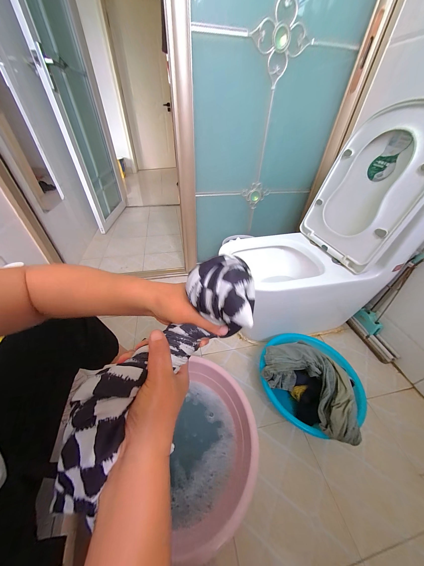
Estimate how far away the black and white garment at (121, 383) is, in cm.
20.3
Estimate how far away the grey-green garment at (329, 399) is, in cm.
63.6
